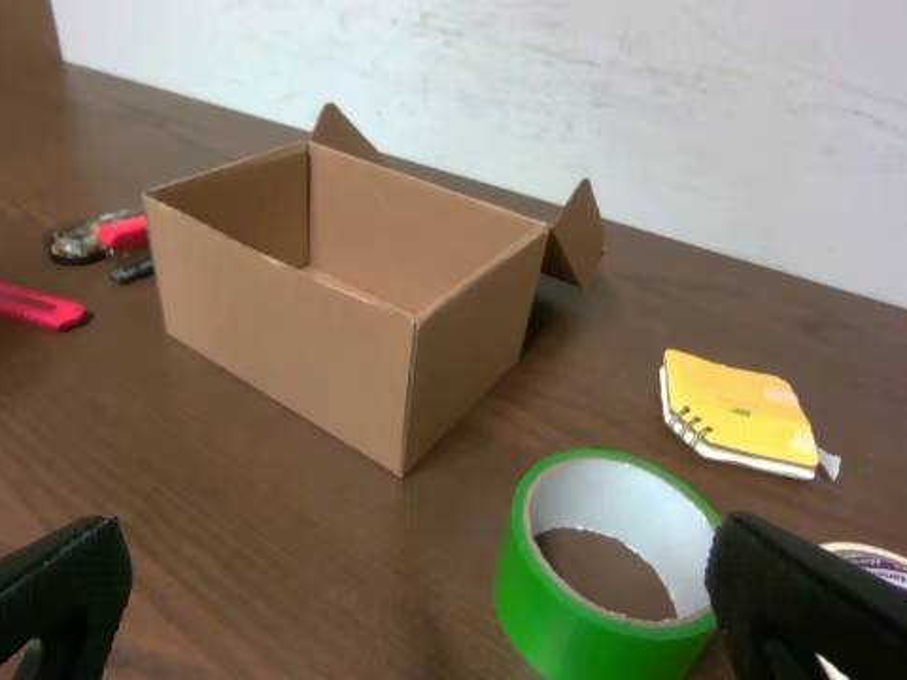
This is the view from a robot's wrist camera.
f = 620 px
**Question:** Sliding the yellow spiral notebook straight sideways out of the frame, which way is the longer trip, left or right?
(A) right (B) left
**Answer:** B

**Question:** Would pulling the yellow spiral notebook to the right bring it closer to the centre of the photo?
(A) yes (B) no
**Answer:** B

